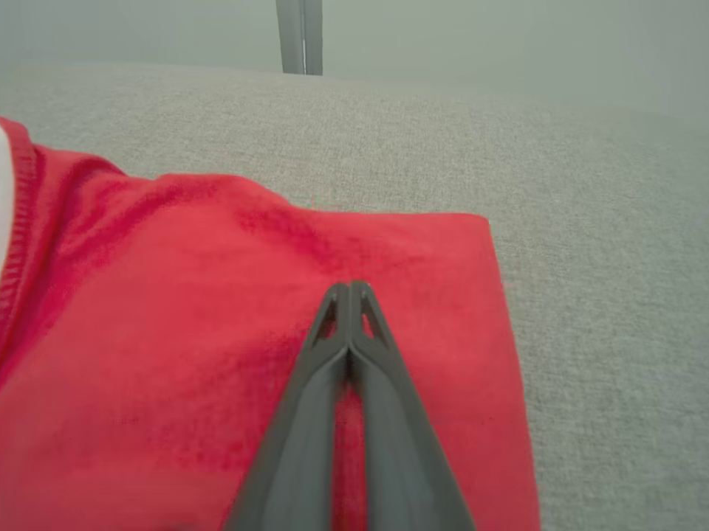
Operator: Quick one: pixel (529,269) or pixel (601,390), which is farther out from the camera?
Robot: pixel (529,269)
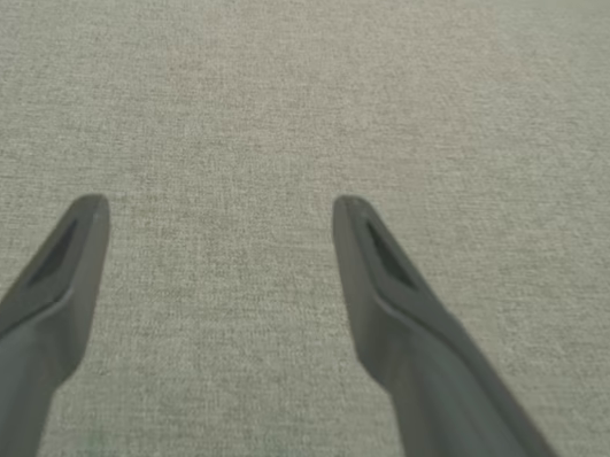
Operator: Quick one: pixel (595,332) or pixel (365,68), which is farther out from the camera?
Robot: pixel (365,68)
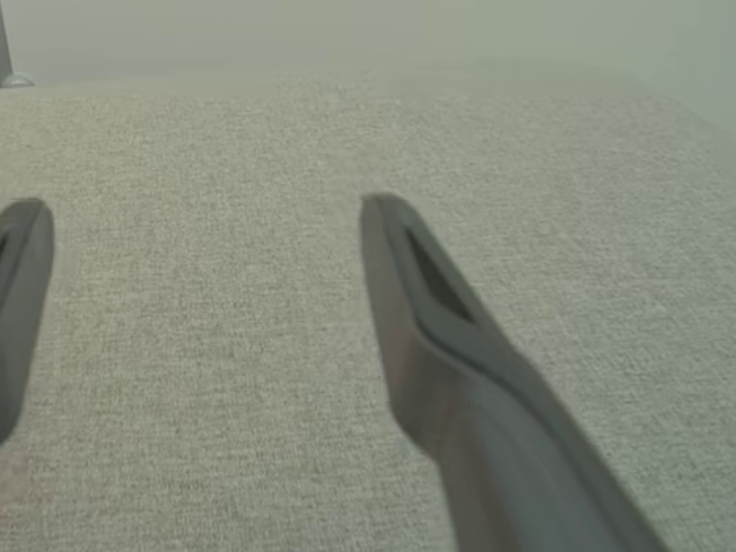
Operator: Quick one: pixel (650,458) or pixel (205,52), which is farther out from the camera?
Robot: pixel (205,52)
